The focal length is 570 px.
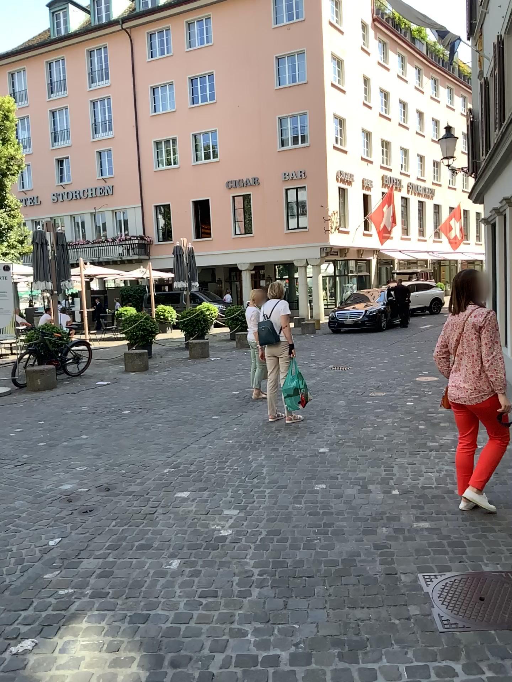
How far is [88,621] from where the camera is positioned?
2779 mm

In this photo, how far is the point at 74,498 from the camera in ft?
14.7

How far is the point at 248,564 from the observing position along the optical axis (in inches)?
128

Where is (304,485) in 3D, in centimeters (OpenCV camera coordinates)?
(37, 115, 450)

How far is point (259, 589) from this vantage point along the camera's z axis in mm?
2973

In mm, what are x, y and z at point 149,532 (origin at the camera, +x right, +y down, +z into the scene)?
(-710, 1279, 3752)

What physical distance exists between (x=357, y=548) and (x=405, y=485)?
1138 millimetres

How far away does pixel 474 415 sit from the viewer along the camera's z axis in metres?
3.73

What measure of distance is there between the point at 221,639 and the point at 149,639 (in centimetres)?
33

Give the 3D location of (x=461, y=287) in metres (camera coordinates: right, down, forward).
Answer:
(1.30, -0.33, 3.61)

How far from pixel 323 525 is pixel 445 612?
1.17 m

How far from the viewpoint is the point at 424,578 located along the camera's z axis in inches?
116

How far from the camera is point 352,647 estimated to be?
8.03 feet

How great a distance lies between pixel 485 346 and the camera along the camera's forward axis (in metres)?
3.56

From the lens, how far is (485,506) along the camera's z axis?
372cm
